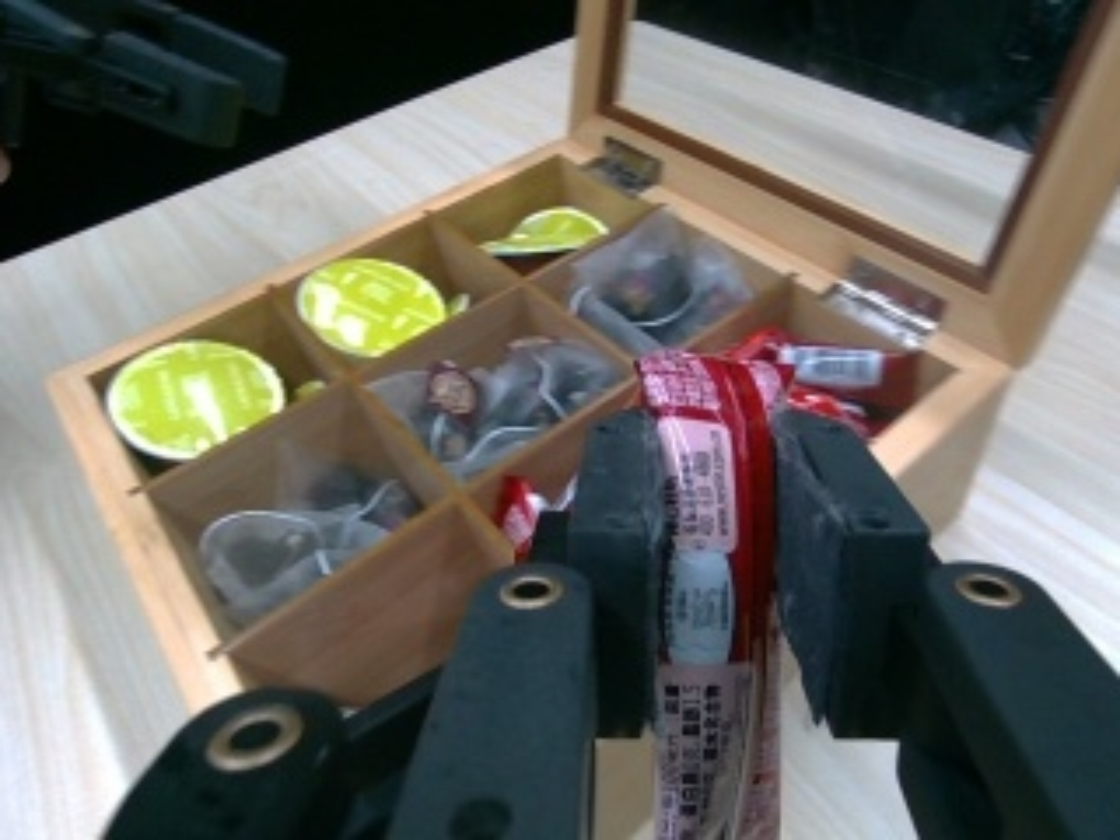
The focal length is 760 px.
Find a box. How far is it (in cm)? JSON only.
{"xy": [855, 271], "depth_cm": 26.2}
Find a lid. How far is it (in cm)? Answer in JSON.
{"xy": [197, 390], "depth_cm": 26.2}
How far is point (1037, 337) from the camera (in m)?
0.228
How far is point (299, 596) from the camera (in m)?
0.192
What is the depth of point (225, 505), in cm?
23.9
